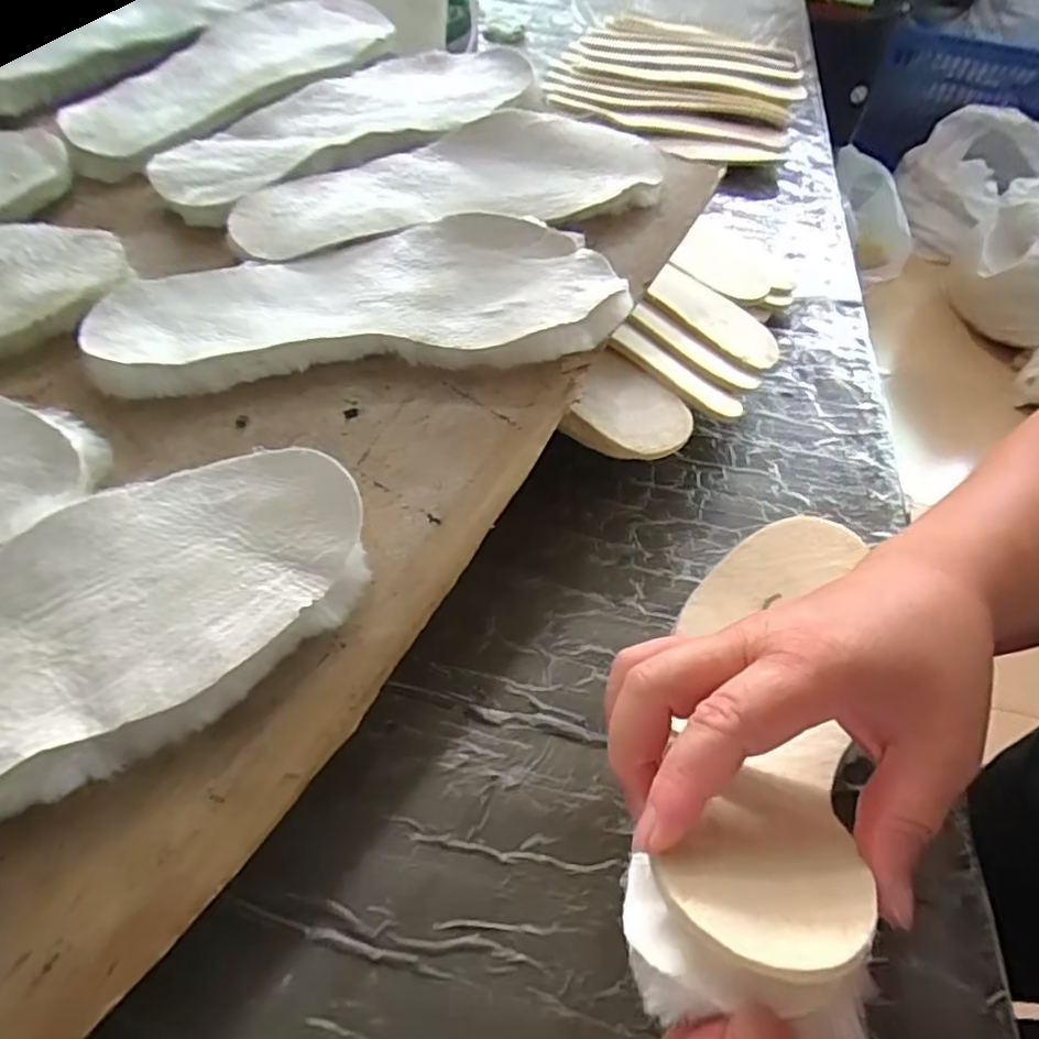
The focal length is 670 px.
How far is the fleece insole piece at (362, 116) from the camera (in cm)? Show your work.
Opposite edges: (161, 198), (517, 51)
Actual span ≈ 25.3 cm
Span in the image = √((517 − 161)² + (198 − 51)²) = 385 px
Depth = focal length × actual span / span in the image = 670 × 25.3 / 385 = 44.0 cm
